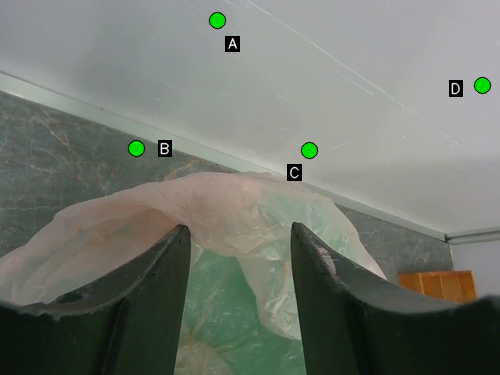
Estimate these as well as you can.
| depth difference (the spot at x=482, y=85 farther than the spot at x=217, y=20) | 7 centimetres |
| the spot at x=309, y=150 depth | 52 centimetres |
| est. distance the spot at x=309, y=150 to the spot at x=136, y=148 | 25 centimetres |
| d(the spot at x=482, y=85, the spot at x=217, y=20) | 29 centimetres |
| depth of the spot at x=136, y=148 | 44 centimetres |
